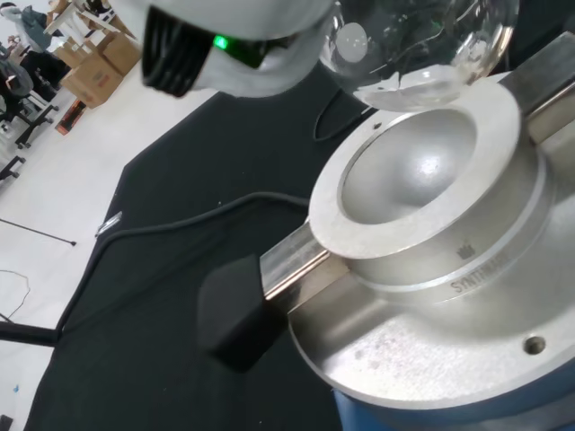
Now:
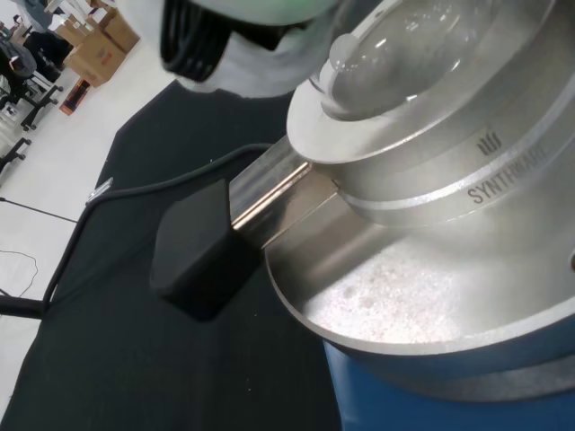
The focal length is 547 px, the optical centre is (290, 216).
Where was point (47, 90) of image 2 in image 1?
[42, 109]
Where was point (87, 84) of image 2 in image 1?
[83, 105]
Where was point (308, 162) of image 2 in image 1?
[327, 250]
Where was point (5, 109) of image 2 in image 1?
[1, 128]
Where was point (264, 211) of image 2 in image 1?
[291, 286]
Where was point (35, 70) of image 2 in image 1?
[31, 89]
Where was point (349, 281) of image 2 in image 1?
[359, 345]
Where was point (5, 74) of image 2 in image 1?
[2, 93]
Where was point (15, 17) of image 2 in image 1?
[13, 37]
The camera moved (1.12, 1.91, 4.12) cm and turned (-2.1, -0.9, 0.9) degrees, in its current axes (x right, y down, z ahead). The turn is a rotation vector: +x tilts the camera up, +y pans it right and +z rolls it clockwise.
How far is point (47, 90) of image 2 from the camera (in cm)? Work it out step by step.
Match in image 1: (42, 109)
Lens distortion: small
Corrected for the turn = (42, 109) rotated by (2.1, 0.9, -0.9) degrees = (49, 93)
Shift in y = 93 − 90 = 3 px, too small to triangulate
Estimated depth ≈ 615.7 cm
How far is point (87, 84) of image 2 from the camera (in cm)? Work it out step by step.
Match in image 1: (83, 105)
Lens distortion: small
Corrected for the turn = (83, 105) rotated by (2.1, 0.9, -0.9) degrees = (89, 88)
Shift in y = 88 − 84 = 4 px, too small to triangulate
Estimated depth ≈ 557.6 cm
